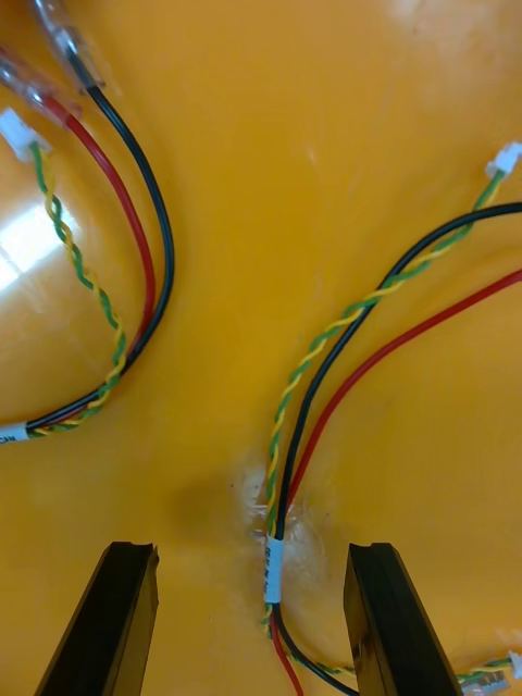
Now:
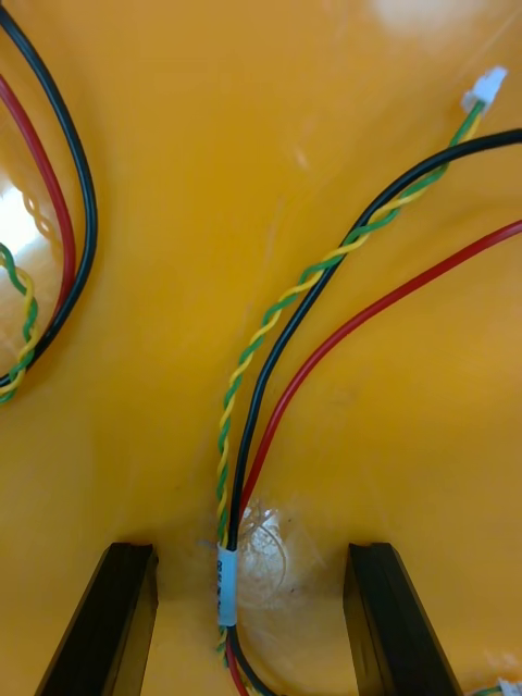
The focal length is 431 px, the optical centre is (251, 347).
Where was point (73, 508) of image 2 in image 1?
[144, 501]
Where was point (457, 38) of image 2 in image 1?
[482, 116]
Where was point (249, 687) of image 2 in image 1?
[289, 656]
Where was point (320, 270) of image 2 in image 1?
[360, 308]
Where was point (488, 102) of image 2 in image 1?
[507, 172]
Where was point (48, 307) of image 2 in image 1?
[130, 336]
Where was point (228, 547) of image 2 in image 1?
[276, 537]
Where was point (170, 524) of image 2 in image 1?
[225, 516]
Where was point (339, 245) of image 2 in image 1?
[377, 288]
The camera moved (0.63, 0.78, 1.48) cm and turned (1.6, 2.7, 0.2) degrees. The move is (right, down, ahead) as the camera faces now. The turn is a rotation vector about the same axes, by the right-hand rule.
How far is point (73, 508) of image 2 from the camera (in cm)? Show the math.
Same point in image 1: (144, 501)
Lens distortion: small
Corrected for the turn = (144, 501) rotated by (-1.6, -2.7, -0.2) degrees = (121, 517)
Disparity in x = 121 − 73 = 48 px
Pixels from centre = 121 − 251 = -130 px
Depth = (focal length × move right − pixels from centre × move ahead) / disparity = (431 × 0.63 − (-130) × 1.48) / 48 = (271.53 − (-192.4)) / 48 = 463.93 / 48 = 9.7 cm
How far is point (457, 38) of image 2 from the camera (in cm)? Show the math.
Same point in image 1: (482, 116)
Lens distortion: too large to triangulate
Depth ≈ 6.6 cm
